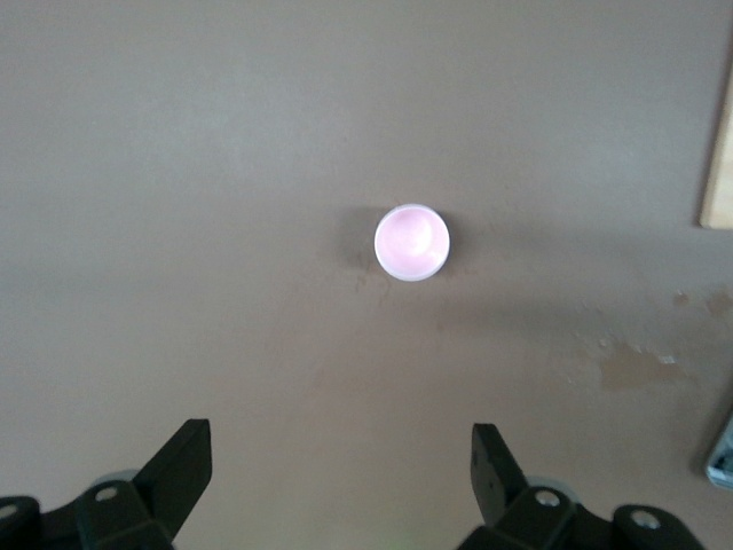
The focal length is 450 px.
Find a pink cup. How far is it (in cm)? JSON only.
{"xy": [410, 240], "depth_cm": 51.4}
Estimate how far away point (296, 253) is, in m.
0.55
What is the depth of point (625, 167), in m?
0.51
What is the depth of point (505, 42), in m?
0.49
